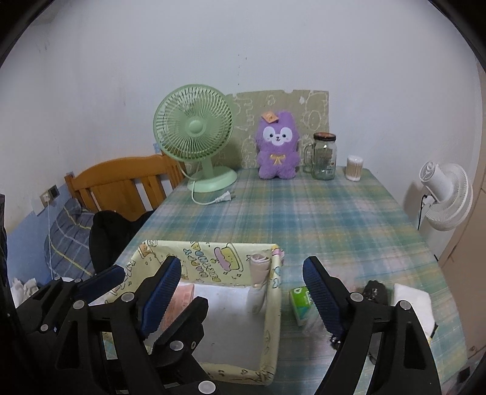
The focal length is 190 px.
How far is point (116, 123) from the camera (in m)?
0.645
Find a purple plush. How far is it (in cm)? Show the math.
Position in the image: (277, 158)
Opposite edges: (256, 145), (297, 144)
Size in pixels = sqrt((297 - 256)^2 + (145 - 144)^2) = 41 px
Real size ≈ 12.8 cm
Depth = focal length * real size / size in pixels = 190 * 12.8 / 41 = 59.3 cm
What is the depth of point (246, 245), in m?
0.225
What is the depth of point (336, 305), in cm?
6.8
